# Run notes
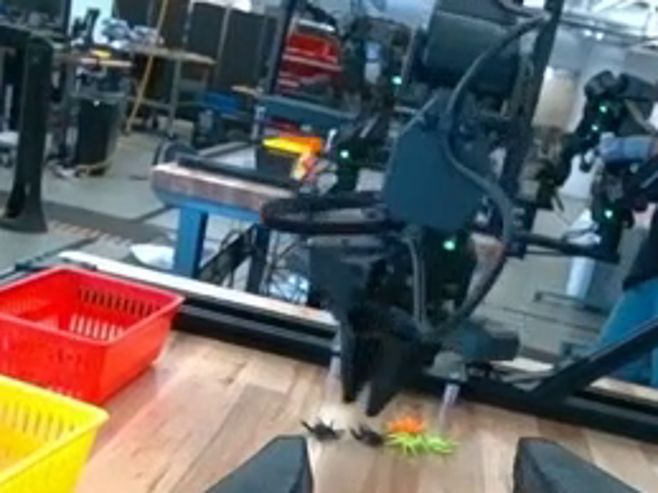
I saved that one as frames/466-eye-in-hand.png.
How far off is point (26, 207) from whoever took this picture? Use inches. Looking through the camera, point (26, 207) is about 171.8 inches away.
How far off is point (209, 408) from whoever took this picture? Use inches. From the look of it, point (209, 408) is 24.6 inches from the camera.
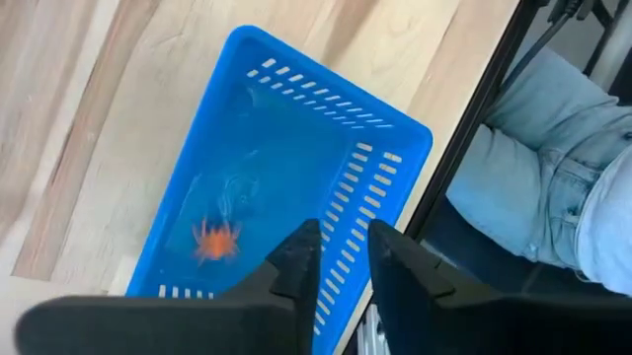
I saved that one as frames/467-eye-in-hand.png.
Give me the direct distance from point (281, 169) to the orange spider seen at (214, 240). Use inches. The Euclidean distance from point (281, 169) to the orange spider seen at (214, 240) measures 2.4 inches.
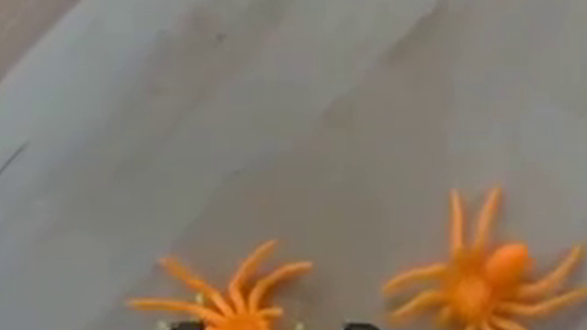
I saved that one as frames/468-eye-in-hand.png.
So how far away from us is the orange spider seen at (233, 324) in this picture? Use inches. The z-distance from the camera to the orange spider seen at (233, 324) is 4.7 inches.
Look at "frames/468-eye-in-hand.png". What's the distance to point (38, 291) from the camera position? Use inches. The camera is separated from point (38, 291) by 4.8 inches.
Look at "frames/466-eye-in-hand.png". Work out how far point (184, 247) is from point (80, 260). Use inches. As the crow flies, point (184, 247) to point (80, 260) is 39.0 inches.
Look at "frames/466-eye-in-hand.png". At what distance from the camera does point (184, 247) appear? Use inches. The depth of point (184, 247) is 74.3 inches.
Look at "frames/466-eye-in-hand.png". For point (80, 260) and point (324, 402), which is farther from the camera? Between point (80, 260) and point (324, 402), the object deeper in the scene is point (80, 260).
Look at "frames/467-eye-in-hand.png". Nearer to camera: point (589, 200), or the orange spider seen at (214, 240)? Of point (589, 200) and the orange spider seen at (214, 240), nearest the camera position is the orange spider seen at (214, 240).
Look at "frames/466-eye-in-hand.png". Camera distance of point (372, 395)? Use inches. The z-distance from the camera to point (372, 395) is 23.4 inches.
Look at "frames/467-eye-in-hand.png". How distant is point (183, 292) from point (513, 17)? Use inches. As the crow flies, point (513, 17) to point (183, 292) is 12.2 inches.
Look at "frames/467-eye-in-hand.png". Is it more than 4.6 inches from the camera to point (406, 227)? yes
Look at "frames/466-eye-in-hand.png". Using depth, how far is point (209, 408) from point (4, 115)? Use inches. The real-world distance between point (209, 408) and point (4, 115) is approximately 207.7 inches.
